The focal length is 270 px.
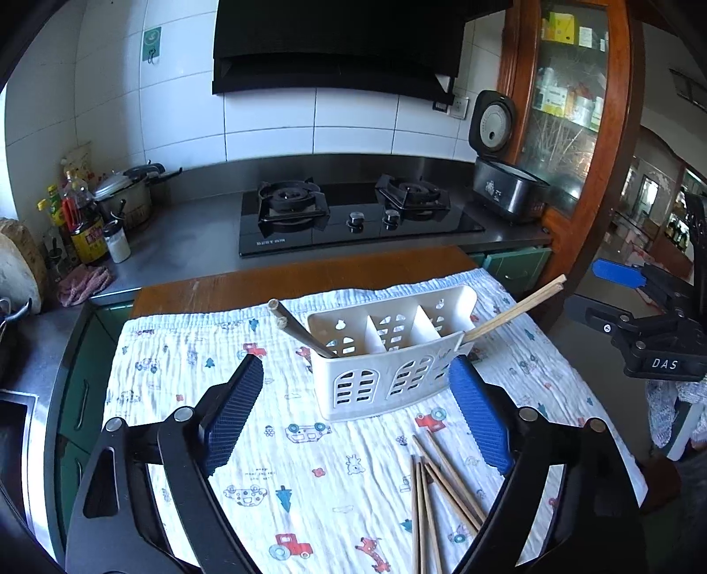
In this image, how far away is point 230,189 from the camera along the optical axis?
0.88 meters

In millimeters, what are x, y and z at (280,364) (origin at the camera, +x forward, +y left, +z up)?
(365, 107, -112)

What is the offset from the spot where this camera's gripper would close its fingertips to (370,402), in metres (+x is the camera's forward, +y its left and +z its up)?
(0.161, -0.016, -0.099)

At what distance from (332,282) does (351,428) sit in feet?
0.95

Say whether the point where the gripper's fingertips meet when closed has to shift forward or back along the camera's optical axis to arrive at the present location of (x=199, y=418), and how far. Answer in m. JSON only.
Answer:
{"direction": "back", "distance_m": 0.061}

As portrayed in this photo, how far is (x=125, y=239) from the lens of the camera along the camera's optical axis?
53.4cm

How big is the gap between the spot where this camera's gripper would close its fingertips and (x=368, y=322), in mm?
153

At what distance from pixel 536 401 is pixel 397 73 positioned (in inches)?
41.40

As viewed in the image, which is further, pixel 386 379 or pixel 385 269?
pixel 385 269

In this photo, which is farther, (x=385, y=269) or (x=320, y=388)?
(x=385, y=269)

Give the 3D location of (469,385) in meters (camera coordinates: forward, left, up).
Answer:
(0.093, -0.043, -0.038)

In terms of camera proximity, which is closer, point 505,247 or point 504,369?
point 504,369

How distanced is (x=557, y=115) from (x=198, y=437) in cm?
135.2

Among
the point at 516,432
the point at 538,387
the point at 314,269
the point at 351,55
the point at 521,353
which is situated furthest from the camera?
the point at 351,55

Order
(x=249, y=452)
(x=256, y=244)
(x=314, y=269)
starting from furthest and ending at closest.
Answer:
(x=256, y=244) > (x=314, y=269) > (x=249, y=452)

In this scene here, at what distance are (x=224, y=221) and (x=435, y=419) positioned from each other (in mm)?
720

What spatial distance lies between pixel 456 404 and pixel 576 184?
3.426ft

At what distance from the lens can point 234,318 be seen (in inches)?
16.60

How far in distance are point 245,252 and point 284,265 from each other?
0.388 ft

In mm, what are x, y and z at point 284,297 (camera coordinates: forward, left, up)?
(477, 130, -22)

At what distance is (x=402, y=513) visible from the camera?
0.710 feet

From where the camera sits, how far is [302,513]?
0.21m

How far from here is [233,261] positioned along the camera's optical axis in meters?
0.57

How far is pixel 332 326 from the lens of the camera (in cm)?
27.4

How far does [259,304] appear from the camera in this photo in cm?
45.6

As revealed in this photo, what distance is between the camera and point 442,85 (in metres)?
0.83

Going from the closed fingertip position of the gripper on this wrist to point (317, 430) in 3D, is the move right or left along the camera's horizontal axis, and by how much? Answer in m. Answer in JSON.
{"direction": "left", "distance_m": 0.047}
